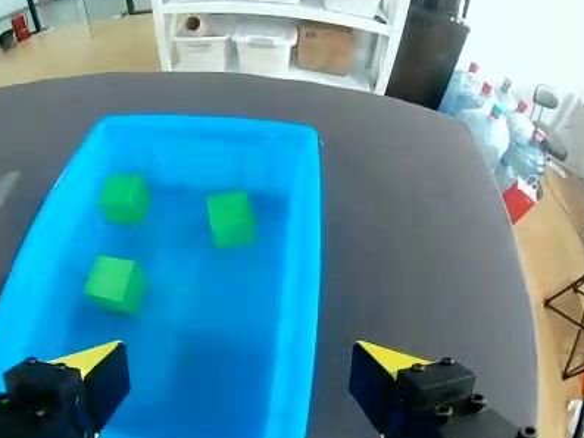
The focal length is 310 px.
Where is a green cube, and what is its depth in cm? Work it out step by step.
Location: (230, 210)
Endpoints: (227, 192), (236, 244)
Span in pixels = √((236 - 227)² + (244 - 192)²) = 53 px
Actual span ≈ 3.8 cm
Distance from the camera = focal length × actual span / span in pixels = 310 × 3.8 / 53 = 22.2 cm
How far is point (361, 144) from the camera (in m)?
0.305
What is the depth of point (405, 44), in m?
1.085
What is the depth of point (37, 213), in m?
0.256
